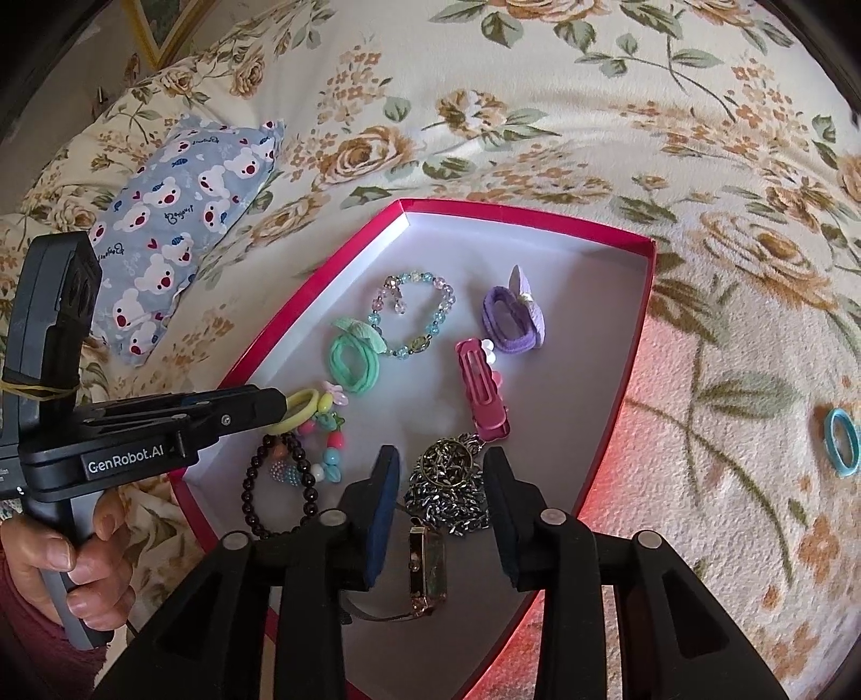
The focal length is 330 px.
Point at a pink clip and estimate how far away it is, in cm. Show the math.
Position in the image: (482, 388)
Edges: (466, 393), (500, 386)
Apparent span = √((500 - 466)² + (393 - 386)²) = 35 px
Actual span ≈ 1.7 cm
Distance from the camera = focal length × actual span / apparent span = 330 × 1.7 / 35 = 16.0 cm
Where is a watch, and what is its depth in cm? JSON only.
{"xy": [428, 571], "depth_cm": 10.9}
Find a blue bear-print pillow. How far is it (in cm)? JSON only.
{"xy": [178, 216], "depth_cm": 39.6}
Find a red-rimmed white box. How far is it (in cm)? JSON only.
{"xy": [592, 332], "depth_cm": 16.8}
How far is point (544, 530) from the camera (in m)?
0.07
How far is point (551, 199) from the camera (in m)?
0.27
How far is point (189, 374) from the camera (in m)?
0.29
